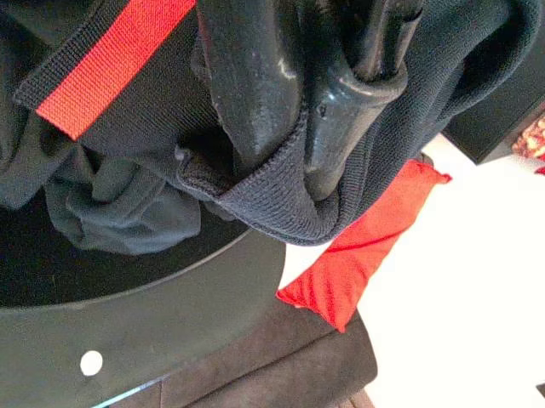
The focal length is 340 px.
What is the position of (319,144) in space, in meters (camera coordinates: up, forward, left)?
(0.012, 0.064, -0.009)

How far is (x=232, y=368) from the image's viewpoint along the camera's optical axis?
0.819 meters

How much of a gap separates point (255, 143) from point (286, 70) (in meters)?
0.014

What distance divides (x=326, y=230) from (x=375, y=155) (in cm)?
3.3

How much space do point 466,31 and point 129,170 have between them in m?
0.143

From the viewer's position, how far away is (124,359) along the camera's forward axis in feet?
0.997

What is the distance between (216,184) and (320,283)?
0.813 m

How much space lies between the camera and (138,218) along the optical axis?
188mm

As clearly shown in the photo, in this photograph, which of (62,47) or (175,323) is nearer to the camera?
(62,47)

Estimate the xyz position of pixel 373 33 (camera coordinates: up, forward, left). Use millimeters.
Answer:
(29, 57, -17)

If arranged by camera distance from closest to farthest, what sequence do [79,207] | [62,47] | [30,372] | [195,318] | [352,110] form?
[352,110], [62,47], [79,207], [30,372], [195,318]

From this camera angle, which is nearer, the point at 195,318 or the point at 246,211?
the point at 246,211

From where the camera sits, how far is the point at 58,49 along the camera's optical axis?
84mm

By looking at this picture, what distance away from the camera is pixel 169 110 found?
10.1cm

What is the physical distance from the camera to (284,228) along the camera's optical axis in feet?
0.250

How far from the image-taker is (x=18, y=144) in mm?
127

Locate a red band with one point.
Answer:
(102, 64)

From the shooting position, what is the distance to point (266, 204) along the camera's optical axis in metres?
0.068
